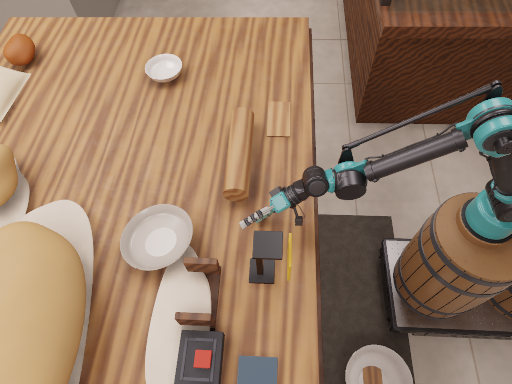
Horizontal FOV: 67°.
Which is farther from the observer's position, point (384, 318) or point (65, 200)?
point (384, 318)

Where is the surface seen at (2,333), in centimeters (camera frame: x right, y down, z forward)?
(-62.0, 34.6, 94.5)

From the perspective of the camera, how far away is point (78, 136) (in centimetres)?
153.3

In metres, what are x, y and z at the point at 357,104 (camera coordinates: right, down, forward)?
(0.692, -0.597, 2.636)

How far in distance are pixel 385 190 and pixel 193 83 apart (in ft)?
4.510

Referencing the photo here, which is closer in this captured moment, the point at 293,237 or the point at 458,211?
the point at 293,237

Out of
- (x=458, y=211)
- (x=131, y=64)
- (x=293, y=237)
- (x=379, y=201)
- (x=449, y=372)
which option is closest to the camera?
(x=293, y=237)

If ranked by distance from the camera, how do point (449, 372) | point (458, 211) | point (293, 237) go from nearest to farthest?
point (293, 237) < point (458, 211) < point (449, 372)

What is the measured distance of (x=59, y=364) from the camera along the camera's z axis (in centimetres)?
97.1

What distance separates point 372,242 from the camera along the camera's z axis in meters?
2.215

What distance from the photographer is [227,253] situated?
4.127ft

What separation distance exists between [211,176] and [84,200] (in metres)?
0.459

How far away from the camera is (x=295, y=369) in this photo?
107.5 centimetres

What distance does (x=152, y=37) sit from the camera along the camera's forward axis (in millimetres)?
1828

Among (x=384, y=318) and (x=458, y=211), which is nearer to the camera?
(x=458, y=211)

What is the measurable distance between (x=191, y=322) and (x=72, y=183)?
0.719 m

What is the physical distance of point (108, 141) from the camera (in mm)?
1515

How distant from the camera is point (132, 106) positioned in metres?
1.606

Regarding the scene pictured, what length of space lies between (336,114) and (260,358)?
6.574ft

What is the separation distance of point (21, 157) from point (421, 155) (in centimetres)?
142.1

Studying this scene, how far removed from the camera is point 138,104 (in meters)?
1.610

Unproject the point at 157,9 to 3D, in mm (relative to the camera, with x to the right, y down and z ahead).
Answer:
(-871, -1613, 3418)

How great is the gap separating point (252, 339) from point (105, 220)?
64.4 centimetres
